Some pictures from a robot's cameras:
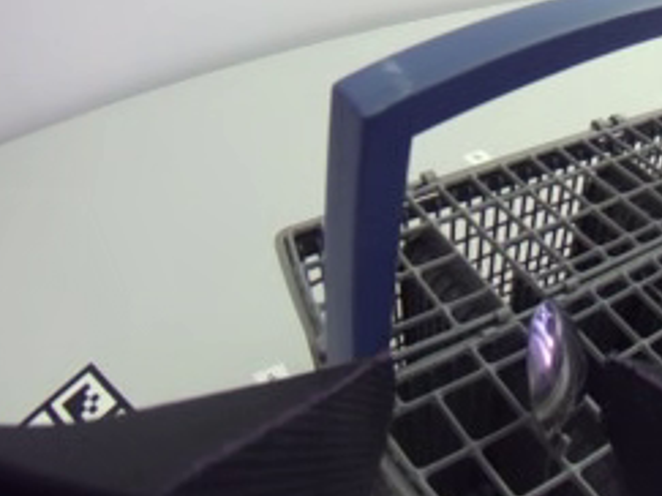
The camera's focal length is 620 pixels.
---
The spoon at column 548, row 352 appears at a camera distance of 0.138 m.
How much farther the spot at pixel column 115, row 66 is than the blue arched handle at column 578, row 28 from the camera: 0.461 m.
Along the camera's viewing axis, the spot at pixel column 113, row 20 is 0.543 m out.
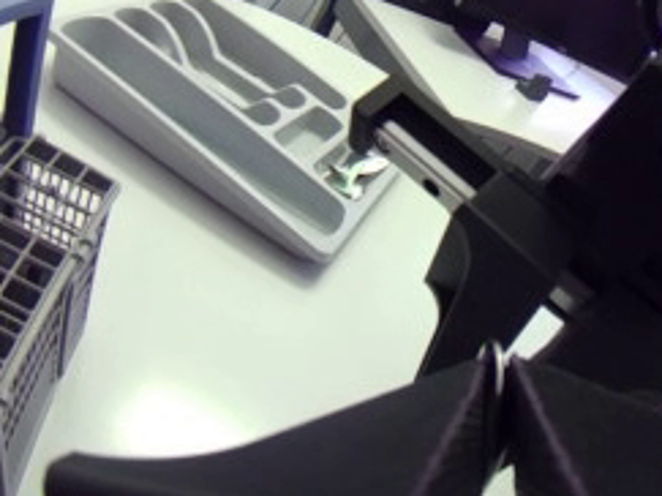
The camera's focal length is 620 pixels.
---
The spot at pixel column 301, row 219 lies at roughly 0.591 m from the camera.
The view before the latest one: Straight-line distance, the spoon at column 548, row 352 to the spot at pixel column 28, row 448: 0.119 m.
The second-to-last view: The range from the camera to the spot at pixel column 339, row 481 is 0.089 m.
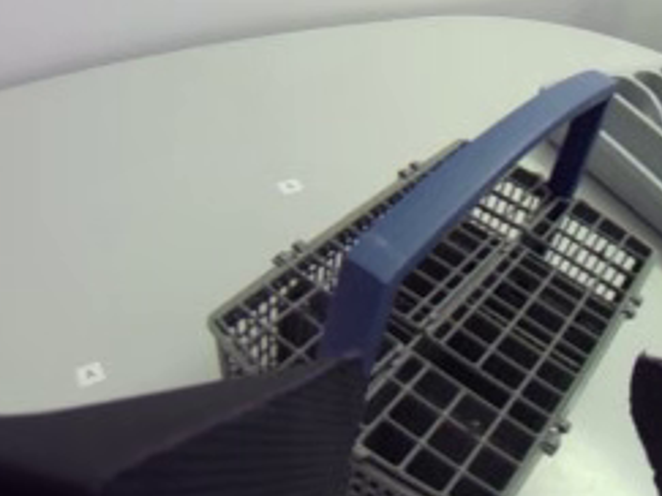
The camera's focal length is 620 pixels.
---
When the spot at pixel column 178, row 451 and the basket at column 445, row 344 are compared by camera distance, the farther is the basket at column 445, row 344.
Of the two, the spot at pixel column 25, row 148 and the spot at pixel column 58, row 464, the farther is the spot at pixel column 25, row 148.
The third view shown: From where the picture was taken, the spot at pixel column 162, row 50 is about 0.679 m away.
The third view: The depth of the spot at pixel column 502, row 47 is 0.775 m.
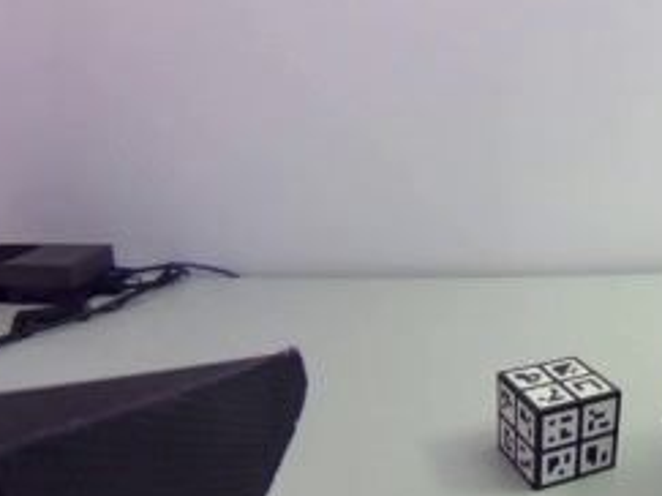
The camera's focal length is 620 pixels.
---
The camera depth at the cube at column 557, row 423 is 0.340 m.
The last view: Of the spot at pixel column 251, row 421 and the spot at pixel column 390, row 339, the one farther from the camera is the spot at pixel column 390, row 339.
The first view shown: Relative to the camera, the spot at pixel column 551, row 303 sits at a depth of 0.144 m.
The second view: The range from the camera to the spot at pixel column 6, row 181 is 0.299 m.
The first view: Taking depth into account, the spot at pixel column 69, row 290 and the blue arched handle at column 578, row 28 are 0.362 m apart.
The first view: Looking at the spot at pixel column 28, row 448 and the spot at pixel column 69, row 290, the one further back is the spot at pixel column 69, row 290.
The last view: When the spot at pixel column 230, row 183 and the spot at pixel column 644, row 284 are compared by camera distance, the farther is the spot at pixel column 230, row 183.
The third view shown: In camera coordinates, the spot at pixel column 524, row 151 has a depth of 0.222 m.
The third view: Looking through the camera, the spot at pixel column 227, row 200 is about 0.504 m away.
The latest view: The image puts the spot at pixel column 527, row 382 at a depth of 0.372 m.
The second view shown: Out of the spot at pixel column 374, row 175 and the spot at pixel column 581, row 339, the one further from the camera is the spot at pixel column 374, row 175.
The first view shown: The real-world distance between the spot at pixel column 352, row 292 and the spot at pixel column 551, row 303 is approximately 0.050 m.
